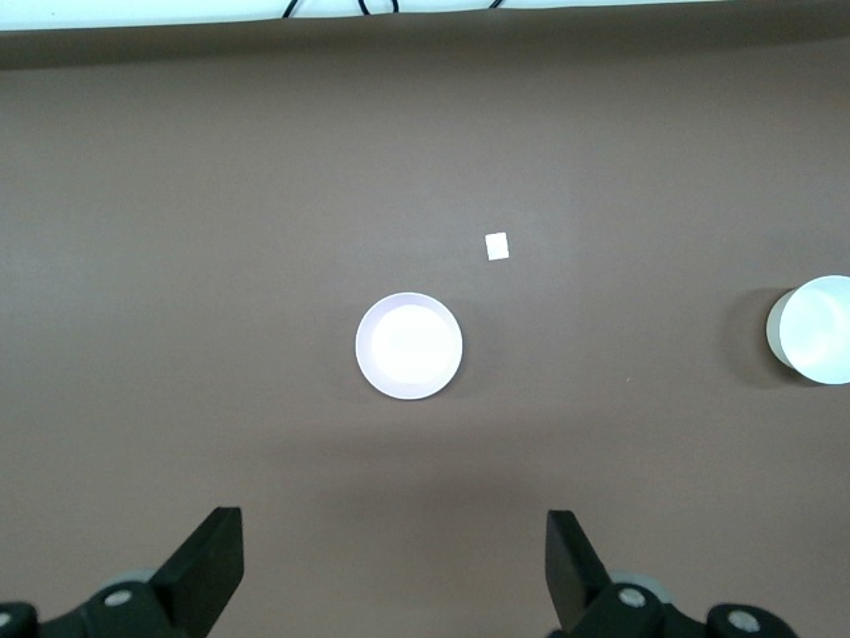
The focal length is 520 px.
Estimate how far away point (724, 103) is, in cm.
60.2
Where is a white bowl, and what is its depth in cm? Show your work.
Pixel: (408, 344)
Opposite edges: (408, 293), (408, 399)
Size in the image = 399 − 293 = 106 px
Physical size ≈ 12.3 cm
Distance from the camera = focal length × physical size ÷ size in the image = 520 × 12.3 ÷ 106 = 60.3 cm
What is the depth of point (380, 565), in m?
0.615
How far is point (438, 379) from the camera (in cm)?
59.6
